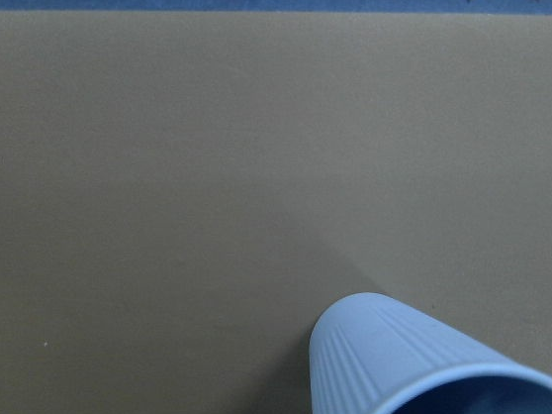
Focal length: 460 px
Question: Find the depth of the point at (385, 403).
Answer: 5.0 inches.

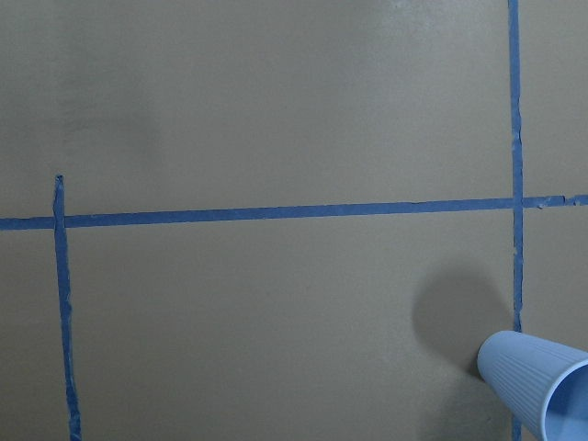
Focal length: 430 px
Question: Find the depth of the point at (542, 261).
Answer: 15.8 inches.

